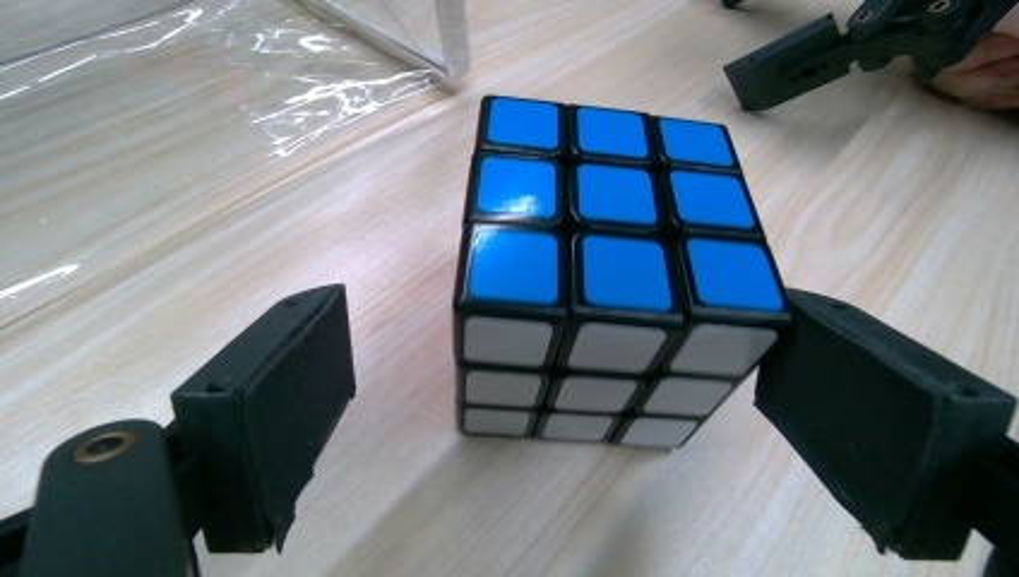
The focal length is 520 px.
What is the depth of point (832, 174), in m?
0.204
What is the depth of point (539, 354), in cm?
9.0
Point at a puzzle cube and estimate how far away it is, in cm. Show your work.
Pixel: (621, 311)
Endpoints: (459, 263), (783, 286)
Apparent size = √((783 − 459)² + (286 − 263)²) = 325 px
Real size ≈ 5.1 cm
Depth = focal length × real size / apparent size = 520 × 5.1 / 325 = 8.2 cm
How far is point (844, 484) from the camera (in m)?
0.074
